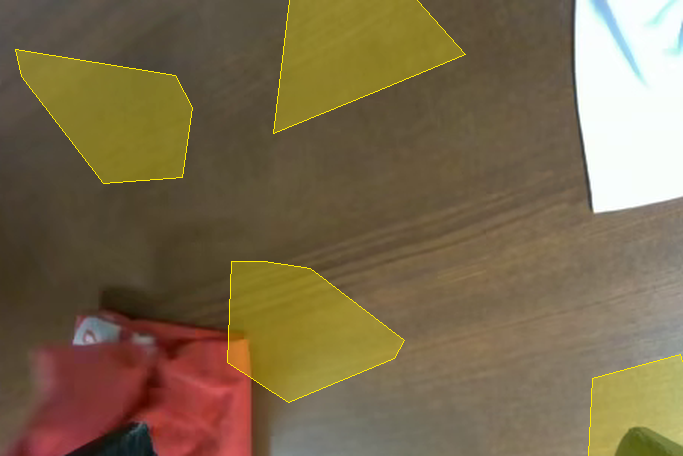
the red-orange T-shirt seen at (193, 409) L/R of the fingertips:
left
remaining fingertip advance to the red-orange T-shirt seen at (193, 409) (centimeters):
27.4
